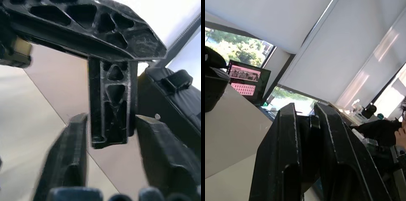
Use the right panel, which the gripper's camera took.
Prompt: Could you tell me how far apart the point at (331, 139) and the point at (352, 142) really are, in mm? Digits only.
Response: 8

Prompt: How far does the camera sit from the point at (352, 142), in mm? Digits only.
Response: 68

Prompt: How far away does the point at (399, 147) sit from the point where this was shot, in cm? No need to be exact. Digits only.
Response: 17

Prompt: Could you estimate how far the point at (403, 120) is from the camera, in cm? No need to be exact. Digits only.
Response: 92

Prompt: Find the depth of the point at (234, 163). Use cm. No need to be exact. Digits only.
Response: 36

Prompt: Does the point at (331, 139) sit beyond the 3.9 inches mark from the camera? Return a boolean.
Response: false

